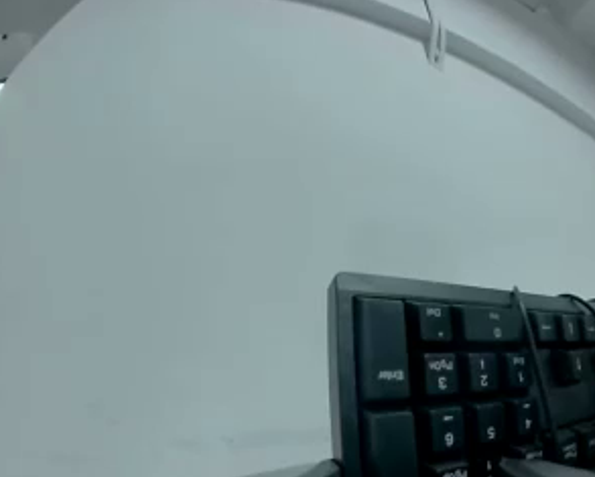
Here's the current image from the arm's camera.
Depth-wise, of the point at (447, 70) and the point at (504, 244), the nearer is the point at (504, 244).
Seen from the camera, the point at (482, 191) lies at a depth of 0.621m.
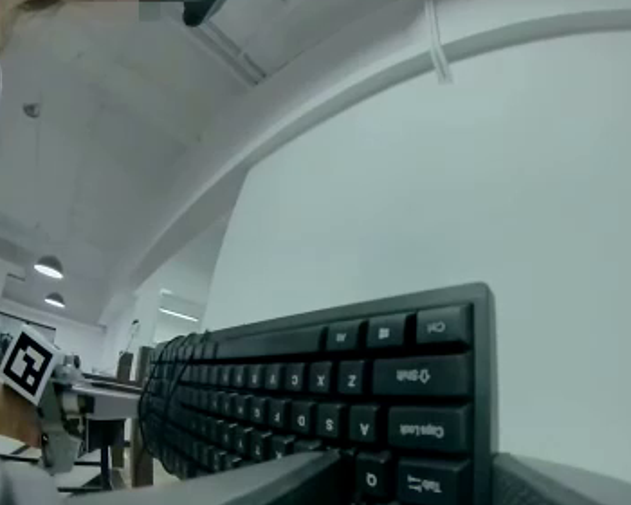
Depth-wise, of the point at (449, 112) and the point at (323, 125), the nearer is the point at (449, 112).
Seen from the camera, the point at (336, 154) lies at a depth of 0.966m.
